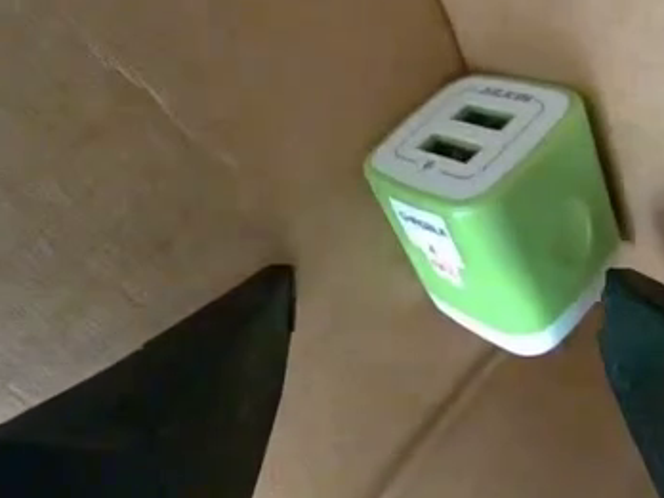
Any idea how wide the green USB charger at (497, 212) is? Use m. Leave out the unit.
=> 0.037
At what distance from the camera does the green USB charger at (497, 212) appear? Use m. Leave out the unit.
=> 0.094
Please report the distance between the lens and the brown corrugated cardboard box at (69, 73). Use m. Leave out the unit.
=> 0.084
